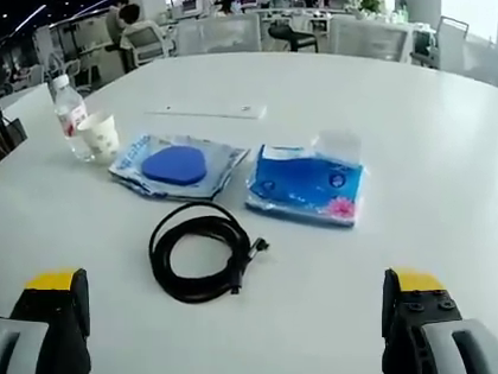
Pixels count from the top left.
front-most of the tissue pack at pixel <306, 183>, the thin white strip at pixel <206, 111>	The tissue pack
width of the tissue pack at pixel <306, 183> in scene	8.2 centimeters
